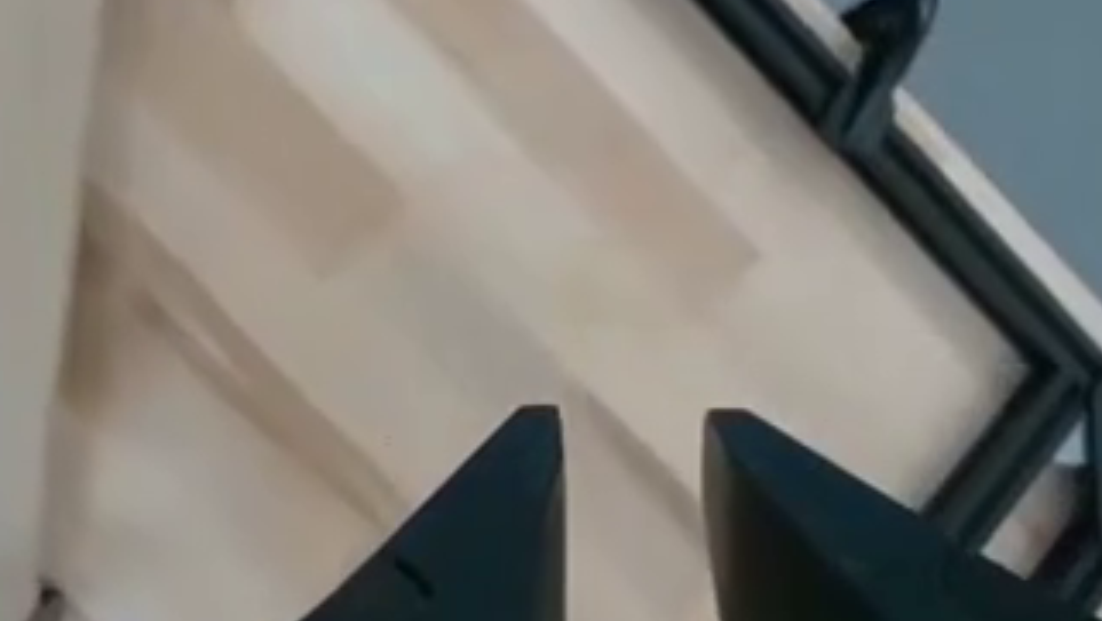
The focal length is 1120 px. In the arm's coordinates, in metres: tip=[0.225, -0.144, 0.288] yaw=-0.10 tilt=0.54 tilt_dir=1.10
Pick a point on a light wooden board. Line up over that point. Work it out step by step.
Light wooden board: at (465, 197)
Spot straight below the gripper: (405, 432)
Offset right in the picture ≈ 0.020 m
Offset up in the picture ≈ 0.086 m
Picture right, in the arm's axes = (cos(yaw), sin(yaw)) = (cos(-0.10), sin(-0.10)) = (0.995, -0.100)
Picture up, in the arm's axes = (-sin(yaw), cos(yaw)) = (0.100, 0.995)
Move = offset right × picture right + offset up × picture up = 0.020 × (0.995, -0.100) + 0.086 × (0.100, 0.995) = (0.029, 0.084) m
Goal = tip + move = (0.225, -0.144) + (0.029, 0.084) = (0.254, -0.060) m
Length of the move = √(0.029² + 0.084²) = 0.089 m
Lined up to begin with (within 0.02 m)? 0.089 ≥ 0.02, so no
